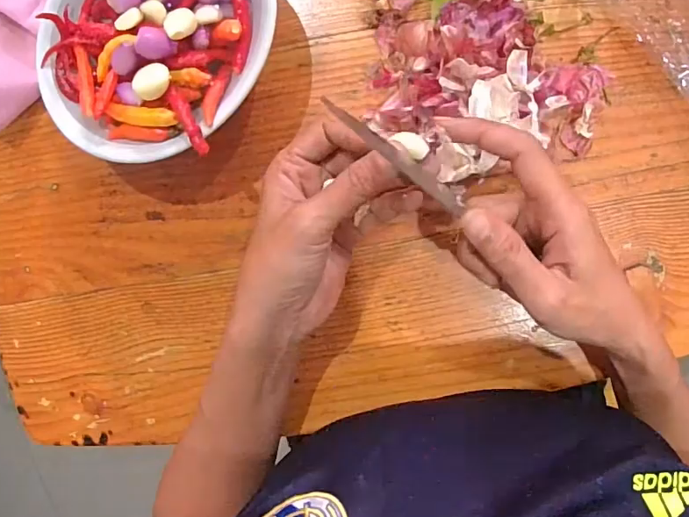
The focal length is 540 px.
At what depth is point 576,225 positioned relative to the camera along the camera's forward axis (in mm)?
240

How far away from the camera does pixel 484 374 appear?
34.9 cm

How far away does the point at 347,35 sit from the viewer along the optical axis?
322 mm

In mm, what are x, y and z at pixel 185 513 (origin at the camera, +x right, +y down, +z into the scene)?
(-109, 172, 323)

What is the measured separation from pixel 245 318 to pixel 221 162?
119 millimetres

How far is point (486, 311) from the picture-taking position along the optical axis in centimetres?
34.4

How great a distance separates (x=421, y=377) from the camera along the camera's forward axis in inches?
13.87

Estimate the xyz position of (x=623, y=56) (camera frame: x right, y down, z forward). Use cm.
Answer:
(18.4, -13.3, 30.6)

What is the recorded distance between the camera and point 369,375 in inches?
13.94

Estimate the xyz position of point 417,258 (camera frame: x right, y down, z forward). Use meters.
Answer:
(0.047, 0.000, 0.342)

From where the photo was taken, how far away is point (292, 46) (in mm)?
325

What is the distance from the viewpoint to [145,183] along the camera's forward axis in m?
0.349

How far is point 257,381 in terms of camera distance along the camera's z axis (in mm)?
291
